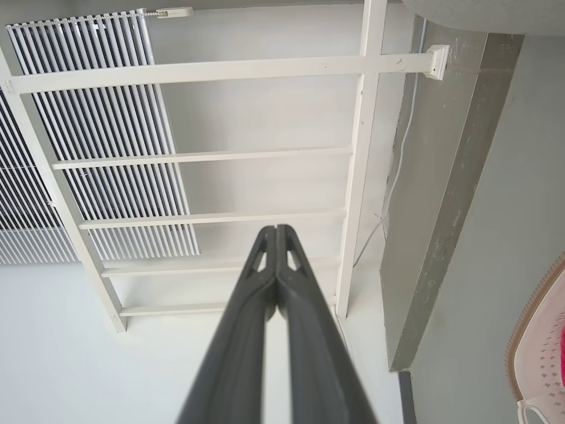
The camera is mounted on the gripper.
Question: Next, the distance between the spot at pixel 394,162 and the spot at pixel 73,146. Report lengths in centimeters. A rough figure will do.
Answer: 97 centimeters.

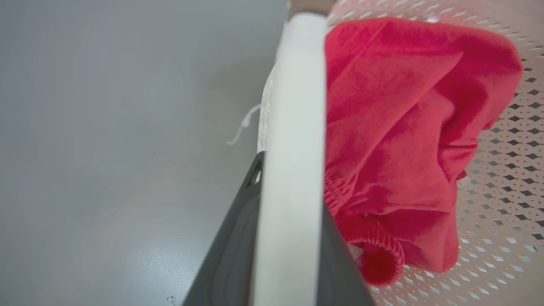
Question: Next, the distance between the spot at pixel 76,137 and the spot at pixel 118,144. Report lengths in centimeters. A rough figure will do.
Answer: 3 centimeters.

